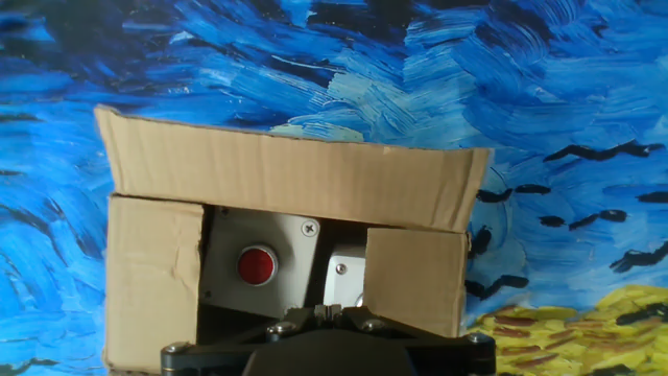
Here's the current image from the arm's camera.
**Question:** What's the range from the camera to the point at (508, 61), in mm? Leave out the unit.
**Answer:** 394

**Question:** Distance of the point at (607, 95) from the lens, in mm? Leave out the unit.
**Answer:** 388

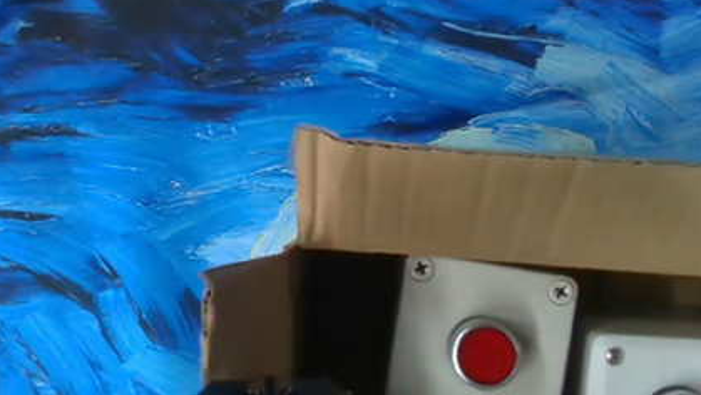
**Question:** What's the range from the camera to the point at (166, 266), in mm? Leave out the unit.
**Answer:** 423

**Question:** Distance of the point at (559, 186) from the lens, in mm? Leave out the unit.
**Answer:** 252

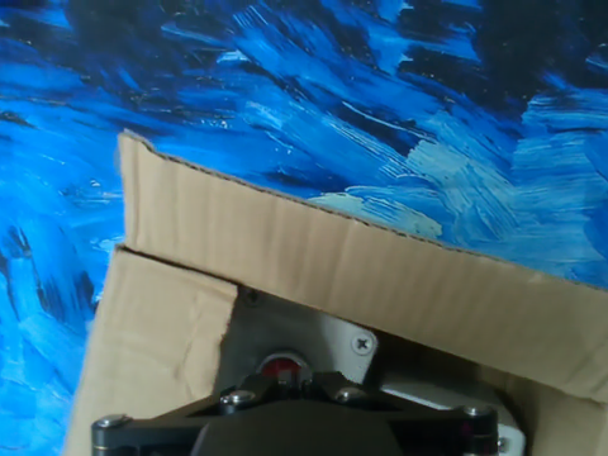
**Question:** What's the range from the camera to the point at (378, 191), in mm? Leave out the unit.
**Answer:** 367

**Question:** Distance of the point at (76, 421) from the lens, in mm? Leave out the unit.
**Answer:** 240

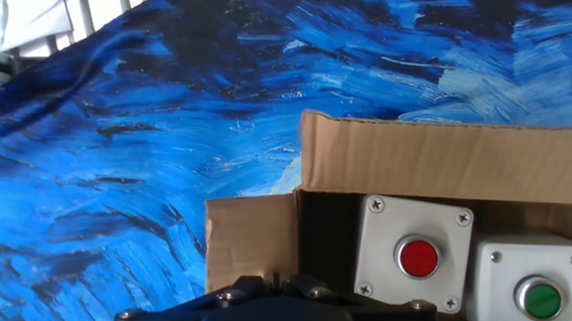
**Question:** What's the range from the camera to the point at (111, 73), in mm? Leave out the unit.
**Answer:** 416

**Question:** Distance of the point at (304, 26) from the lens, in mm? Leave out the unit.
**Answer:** 404

